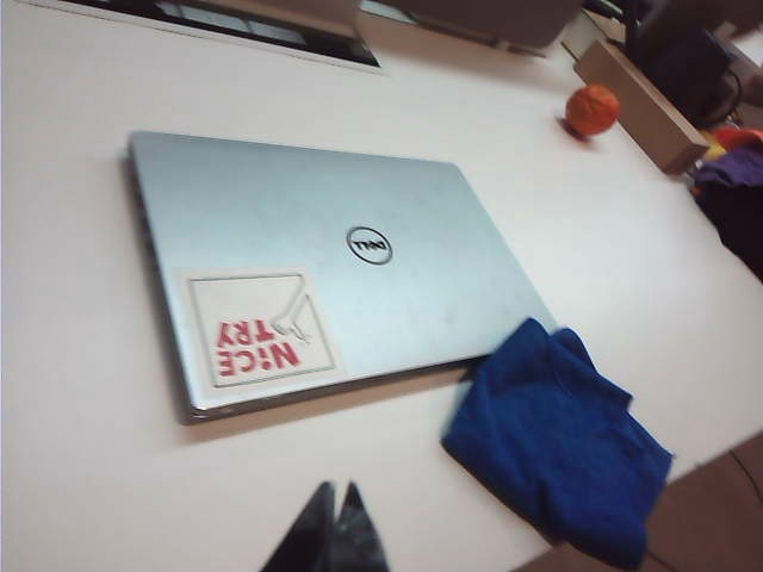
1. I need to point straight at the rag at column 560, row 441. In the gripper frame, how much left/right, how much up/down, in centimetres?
Shift 13.4 cm right and 22.1 cm down.
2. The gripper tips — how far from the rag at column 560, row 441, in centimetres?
Roughly 35.2 cm.
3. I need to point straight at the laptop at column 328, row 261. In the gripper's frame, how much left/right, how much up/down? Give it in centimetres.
Move 4.1 cm left and 10.1 cm down.
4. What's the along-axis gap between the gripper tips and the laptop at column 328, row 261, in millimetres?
The laptop at column 328, row 261: 301 mm.
